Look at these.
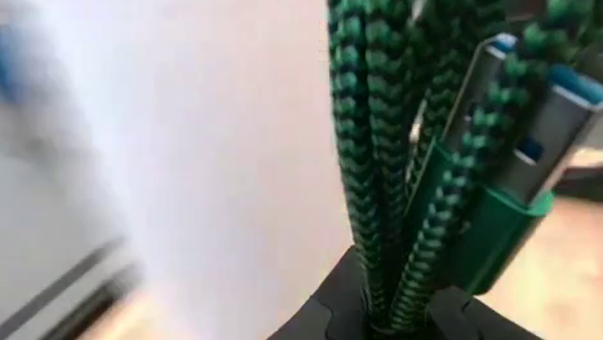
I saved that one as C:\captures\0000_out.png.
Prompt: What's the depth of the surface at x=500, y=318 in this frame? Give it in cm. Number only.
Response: 6.4

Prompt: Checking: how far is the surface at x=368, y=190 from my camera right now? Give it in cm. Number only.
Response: 6.5

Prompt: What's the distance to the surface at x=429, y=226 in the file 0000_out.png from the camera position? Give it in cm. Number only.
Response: 6.4

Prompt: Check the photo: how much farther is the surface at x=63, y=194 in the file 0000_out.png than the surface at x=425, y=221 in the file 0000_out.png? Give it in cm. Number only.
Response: 215.3

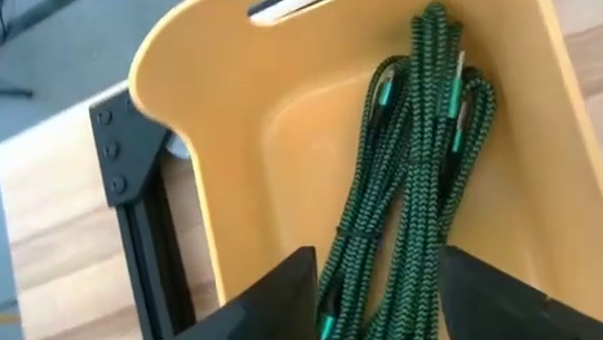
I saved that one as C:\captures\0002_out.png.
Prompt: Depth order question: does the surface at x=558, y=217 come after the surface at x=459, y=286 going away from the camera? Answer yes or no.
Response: yes

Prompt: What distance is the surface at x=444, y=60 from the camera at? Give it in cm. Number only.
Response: 17.9

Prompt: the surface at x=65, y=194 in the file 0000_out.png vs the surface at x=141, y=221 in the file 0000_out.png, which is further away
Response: surface at x=65, y=194 in the file 0000_out.png

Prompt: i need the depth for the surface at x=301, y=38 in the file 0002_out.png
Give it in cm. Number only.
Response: 19.0

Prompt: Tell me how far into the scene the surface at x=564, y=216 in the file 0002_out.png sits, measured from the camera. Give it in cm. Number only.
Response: 13.8

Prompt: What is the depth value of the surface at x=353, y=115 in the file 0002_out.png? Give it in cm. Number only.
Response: 21.5

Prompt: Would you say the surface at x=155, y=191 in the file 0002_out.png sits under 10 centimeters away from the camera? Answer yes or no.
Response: no

